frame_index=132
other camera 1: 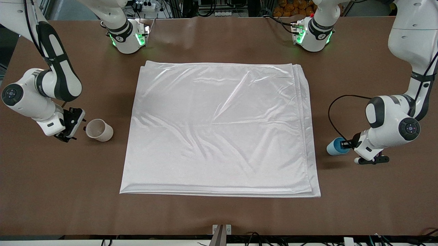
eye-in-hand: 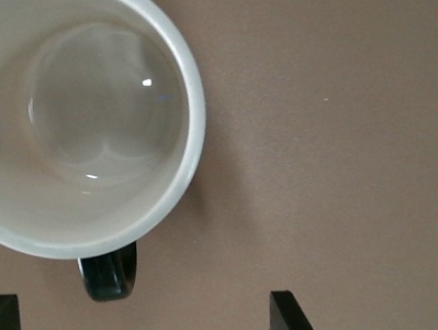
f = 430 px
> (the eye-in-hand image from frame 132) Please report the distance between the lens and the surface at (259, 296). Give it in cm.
roughly 24.5 cm
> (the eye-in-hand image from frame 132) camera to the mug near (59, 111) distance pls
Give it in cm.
roughly 21.4 cm
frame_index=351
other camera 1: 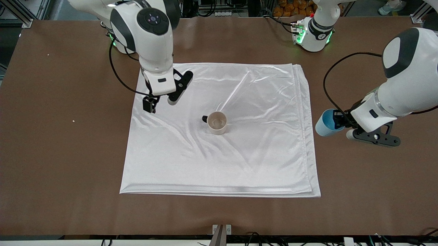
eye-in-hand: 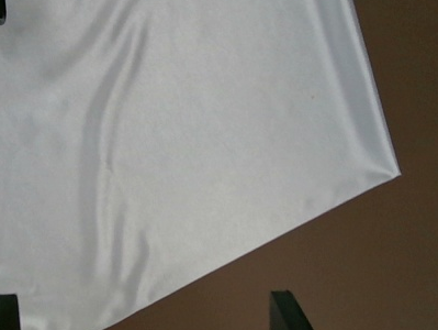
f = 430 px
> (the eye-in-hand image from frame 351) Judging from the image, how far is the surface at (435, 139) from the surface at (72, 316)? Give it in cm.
roughly 52.0 cm
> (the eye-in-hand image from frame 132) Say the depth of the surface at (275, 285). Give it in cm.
roughly 24.5 cm
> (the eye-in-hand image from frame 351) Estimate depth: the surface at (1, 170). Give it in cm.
roughly 43.6 cm
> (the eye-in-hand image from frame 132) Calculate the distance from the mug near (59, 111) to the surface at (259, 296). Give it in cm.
roughly 14.9 cm
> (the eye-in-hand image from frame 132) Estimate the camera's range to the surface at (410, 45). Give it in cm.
roughly 23.0 cm
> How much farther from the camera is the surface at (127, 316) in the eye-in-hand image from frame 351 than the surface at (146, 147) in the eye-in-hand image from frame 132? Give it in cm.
31.4 cm
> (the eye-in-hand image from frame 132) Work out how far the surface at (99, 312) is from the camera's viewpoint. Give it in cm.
roughly 23.6 cm
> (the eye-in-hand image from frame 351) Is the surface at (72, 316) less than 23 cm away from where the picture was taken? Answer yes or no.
no
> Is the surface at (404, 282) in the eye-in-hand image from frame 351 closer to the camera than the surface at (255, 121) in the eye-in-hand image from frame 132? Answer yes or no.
no
